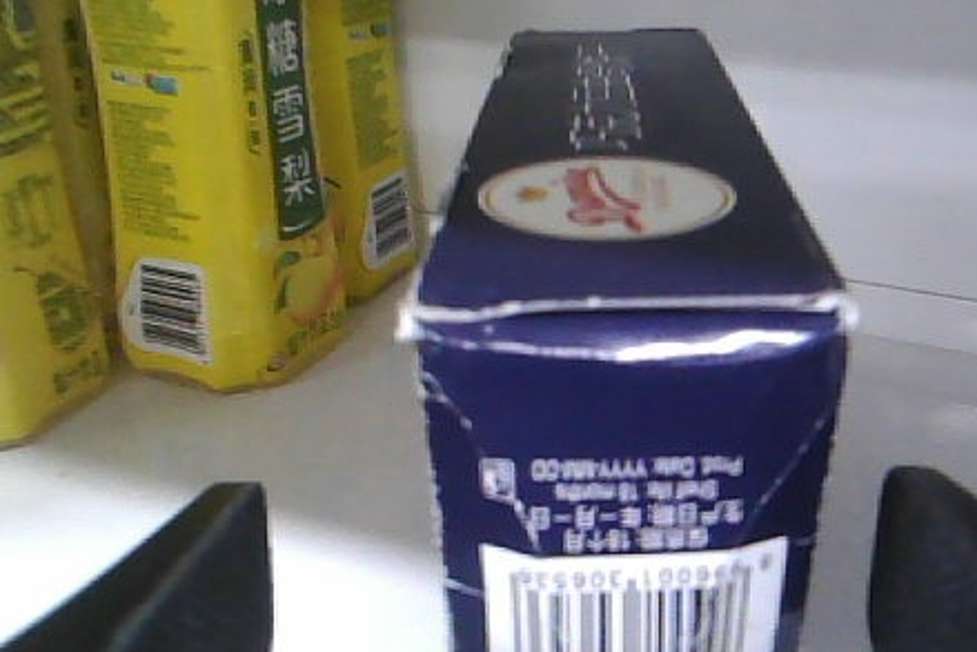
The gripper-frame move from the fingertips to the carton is 0.5cm right, 1.2cm up and 1.0cm back.
